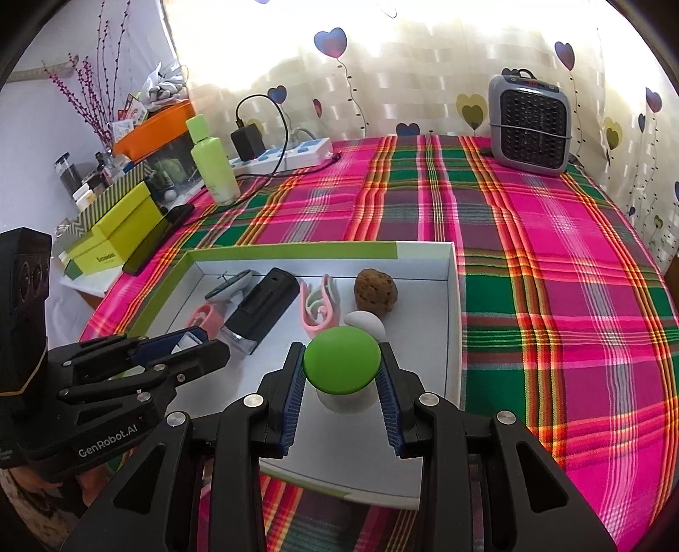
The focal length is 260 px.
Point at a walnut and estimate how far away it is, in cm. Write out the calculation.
Pixel: (376, 292)
Opposite edges: (354, 284), (396, 300)
Size in the image = sqrt((396 - 354)^2 + (300 - 284)^2) = 45 px
Real size ≈ 2.7 cm
Depth = focal length * real size / size in the image = 260 * 2.7 / 45 = 15.6 cm
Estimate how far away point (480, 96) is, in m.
0.33
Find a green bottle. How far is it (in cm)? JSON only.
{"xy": [208, 154], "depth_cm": 31.3}
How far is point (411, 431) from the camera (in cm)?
6.9
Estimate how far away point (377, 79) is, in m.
0.37
